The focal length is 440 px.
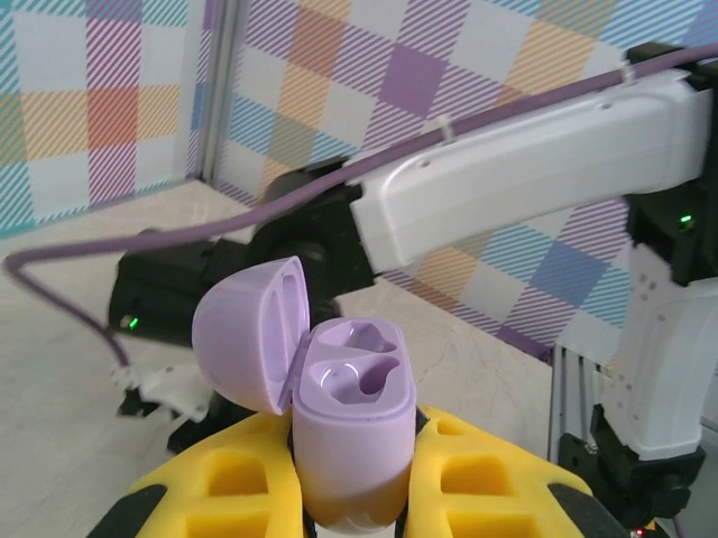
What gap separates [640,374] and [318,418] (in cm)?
36.6

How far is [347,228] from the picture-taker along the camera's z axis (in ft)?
0.756

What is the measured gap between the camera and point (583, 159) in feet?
0.736

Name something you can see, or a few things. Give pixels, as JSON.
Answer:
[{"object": "case", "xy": [353, 404]}]

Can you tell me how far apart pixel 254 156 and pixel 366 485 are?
2.799 ft

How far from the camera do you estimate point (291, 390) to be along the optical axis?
7.7 centimetres

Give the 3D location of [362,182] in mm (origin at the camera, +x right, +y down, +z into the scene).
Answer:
(5, -47, 233)

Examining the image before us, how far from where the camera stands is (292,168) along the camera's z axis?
32.77 inches

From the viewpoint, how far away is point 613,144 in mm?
220

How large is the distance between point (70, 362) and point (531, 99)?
46.4 centimetres

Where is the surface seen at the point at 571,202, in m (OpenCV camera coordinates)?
(0.119, -0.037, 0.237)

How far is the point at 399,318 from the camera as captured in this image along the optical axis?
66.9 cm

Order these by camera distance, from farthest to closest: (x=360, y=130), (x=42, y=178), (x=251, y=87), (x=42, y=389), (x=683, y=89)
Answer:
(x=251, y=87)
(x=360, y=130)
(x=42, y=178)
(x=42, y=389)
(x=683, y=89)

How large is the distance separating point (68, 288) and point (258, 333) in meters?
0.550

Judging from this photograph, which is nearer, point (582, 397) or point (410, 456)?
point (410, 456)

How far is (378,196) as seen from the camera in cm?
22.5

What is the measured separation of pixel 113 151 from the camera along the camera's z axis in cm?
68.3

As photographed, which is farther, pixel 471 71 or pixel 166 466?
pixel 471 71
